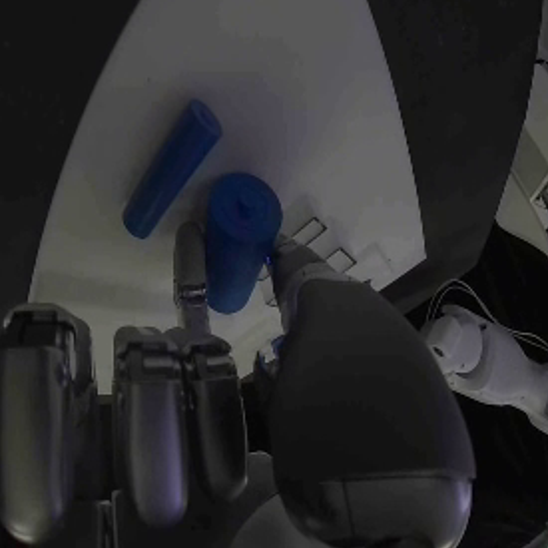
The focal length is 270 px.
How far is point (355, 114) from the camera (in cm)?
11.0
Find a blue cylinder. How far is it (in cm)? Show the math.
Location: (172, 168)
Edge pixels: (126, 229), (210, 112)
Size in pixels = sqrt((210 - 126)**2 + (229 - 112)**2) = 144 px
True size ~ 5.0 cm
Depth = focal length * true size / size in pixels = 270 * 5.0 / 144 = 9.4 cm
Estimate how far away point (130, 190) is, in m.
0.10
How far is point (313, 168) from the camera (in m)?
0.13
